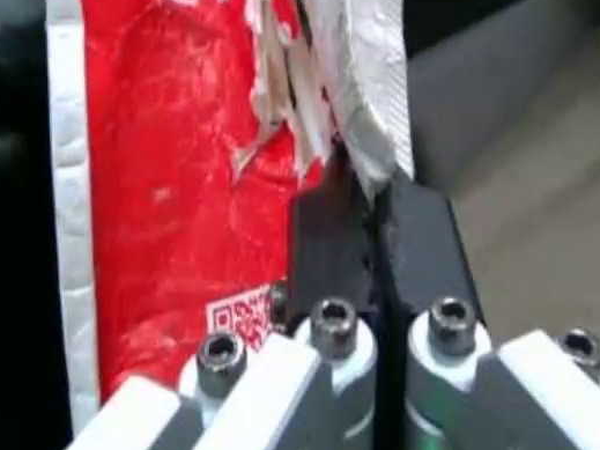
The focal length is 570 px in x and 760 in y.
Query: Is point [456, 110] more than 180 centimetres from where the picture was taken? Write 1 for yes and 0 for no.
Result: 0
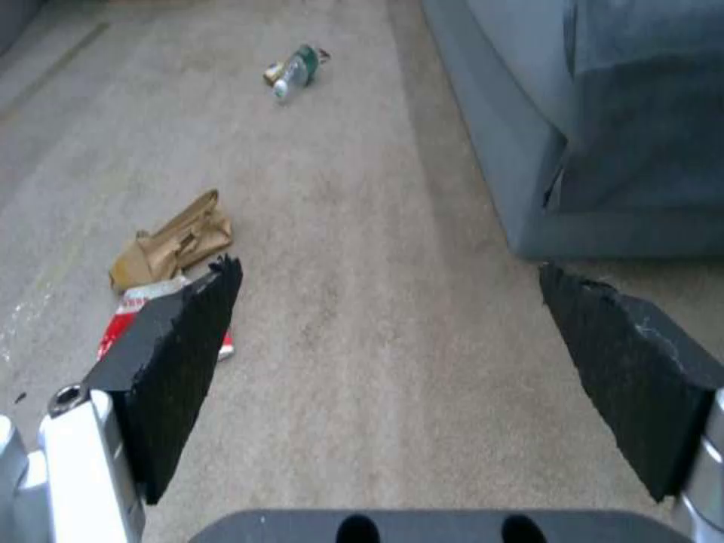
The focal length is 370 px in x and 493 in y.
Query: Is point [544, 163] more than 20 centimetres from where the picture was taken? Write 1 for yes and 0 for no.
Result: 1
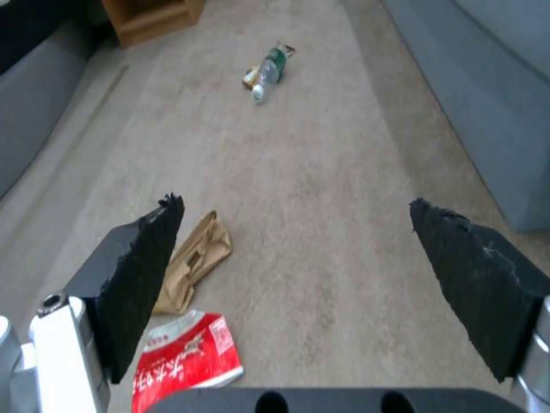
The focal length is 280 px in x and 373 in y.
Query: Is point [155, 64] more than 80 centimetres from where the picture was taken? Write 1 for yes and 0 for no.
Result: 1
